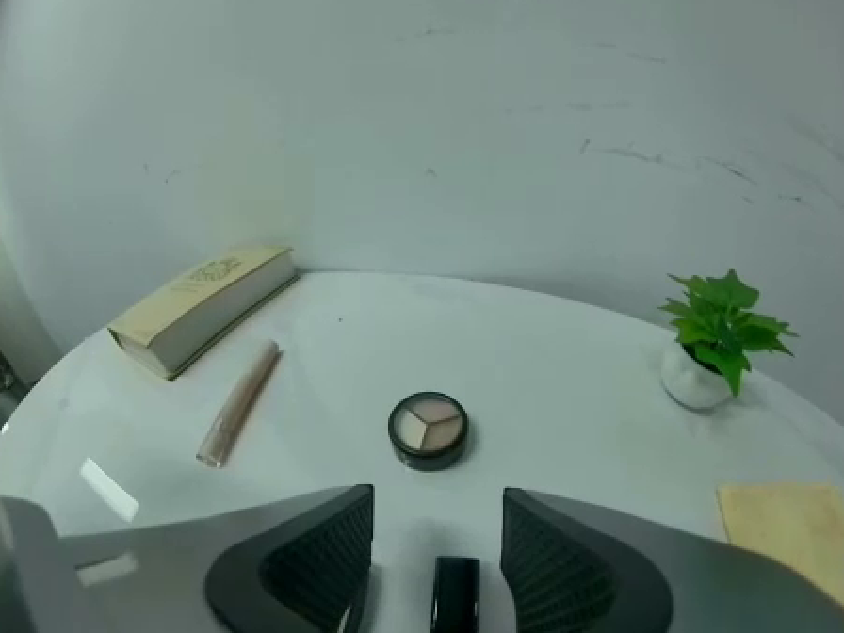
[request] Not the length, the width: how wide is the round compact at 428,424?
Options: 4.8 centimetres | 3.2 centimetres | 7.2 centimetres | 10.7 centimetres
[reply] 4.8 centimetres
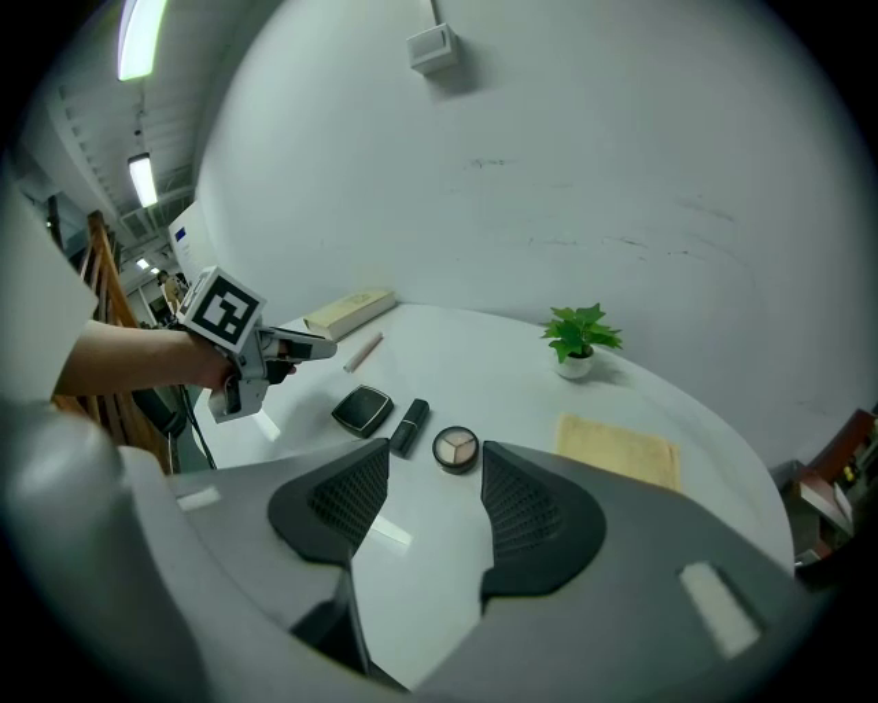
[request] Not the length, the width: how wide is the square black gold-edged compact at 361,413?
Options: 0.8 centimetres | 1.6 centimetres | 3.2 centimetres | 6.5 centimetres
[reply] 6.5 centimetres
